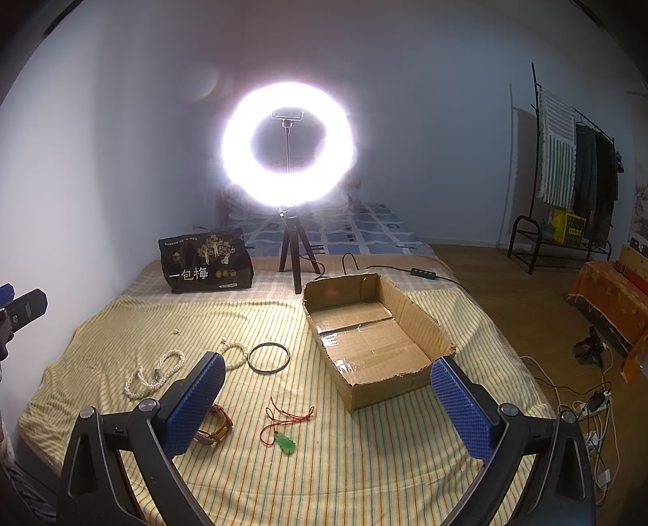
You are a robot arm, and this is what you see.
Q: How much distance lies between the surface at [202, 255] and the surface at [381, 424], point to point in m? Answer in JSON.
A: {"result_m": 0.529}
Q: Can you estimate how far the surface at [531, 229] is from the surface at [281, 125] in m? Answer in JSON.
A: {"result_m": 2.218}
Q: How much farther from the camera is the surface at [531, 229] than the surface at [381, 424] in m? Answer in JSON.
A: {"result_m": 1.326}
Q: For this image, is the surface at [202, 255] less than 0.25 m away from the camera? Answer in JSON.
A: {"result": false}
